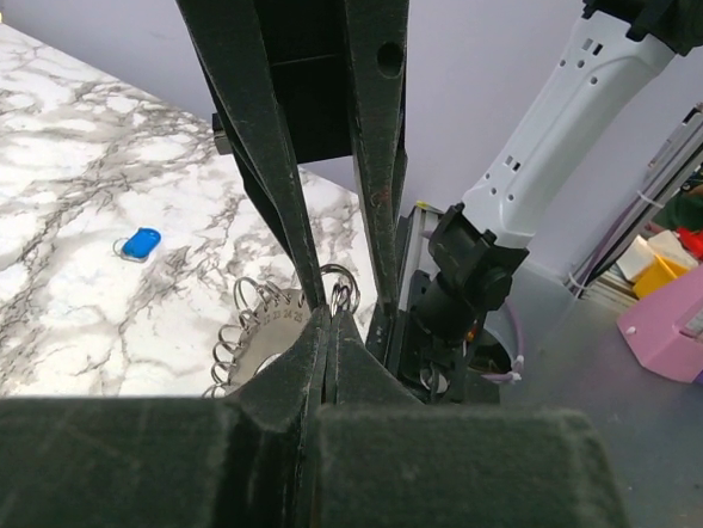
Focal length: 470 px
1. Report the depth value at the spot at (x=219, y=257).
~19.2 inches
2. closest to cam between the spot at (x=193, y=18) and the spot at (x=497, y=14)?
The spot at (x=193, y=18)
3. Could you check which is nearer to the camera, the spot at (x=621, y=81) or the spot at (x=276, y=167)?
The spot at (x=276, y=167)
